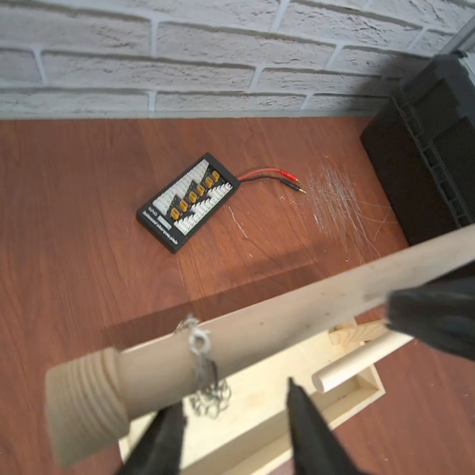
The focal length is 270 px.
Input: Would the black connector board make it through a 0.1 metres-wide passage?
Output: yes
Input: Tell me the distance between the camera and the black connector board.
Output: 0.350 metres
